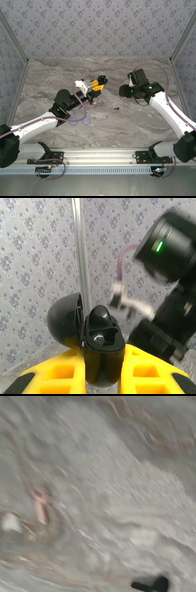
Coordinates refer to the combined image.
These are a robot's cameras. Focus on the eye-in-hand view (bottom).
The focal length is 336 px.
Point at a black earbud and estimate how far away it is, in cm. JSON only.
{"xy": [151, 588], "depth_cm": 27.4}
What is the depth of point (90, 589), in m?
0.30
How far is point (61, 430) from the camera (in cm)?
32.2
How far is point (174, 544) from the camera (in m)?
0.28
